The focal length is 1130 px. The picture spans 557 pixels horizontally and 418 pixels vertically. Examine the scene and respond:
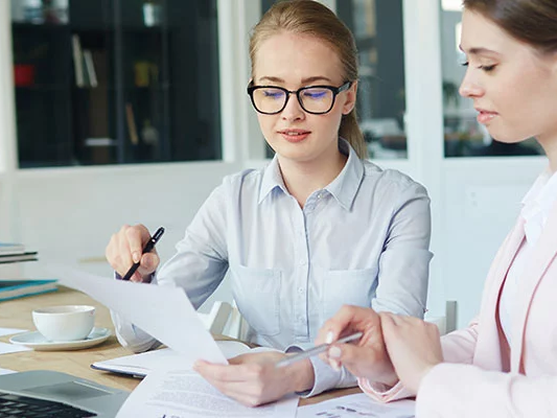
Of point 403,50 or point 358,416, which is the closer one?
point 358,416

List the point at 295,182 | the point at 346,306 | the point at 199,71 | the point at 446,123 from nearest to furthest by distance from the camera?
the point at 346,306 < the point at 295,182 < the point at 446,123 < the point at 199,71

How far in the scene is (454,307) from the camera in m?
1.91

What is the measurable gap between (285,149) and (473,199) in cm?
207

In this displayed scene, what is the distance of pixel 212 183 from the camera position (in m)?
4.45

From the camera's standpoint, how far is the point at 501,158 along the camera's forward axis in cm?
369

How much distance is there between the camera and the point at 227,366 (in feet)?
3.99

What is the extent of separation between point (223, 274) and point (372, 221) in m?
0.32

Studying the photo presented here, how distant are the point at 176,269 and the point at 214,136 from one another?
2.69 metres

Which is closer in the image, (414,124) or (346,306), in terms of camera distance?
(346,306)

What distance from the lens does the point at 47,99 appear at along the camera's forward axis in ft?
15.0

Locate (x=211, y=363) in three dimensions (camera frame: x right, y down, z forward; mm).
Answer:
(-74, 169, 1242)

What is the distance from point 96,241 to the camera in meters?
4.17

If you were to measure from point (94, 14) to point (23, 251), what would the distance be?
2569mm

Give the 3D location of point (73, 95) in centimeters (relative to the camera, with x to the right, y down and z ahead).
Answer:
(-85, -47, 464)

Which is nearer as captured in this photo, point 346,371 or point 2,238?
point 346,371

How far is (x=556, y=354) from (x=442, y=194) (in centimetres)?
271

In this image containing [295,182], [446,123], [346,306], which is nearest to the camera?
[346,306]

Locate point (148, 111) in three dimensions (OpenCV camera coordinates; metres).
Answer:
(-0.53, -0.40, 4.58)

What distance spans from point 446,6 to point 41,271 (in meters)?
1.58

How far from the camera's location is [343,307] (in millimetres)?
1244

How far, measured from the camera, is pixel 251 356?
1304 millimetres

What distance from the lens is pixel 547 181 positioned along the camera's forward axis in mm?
1311
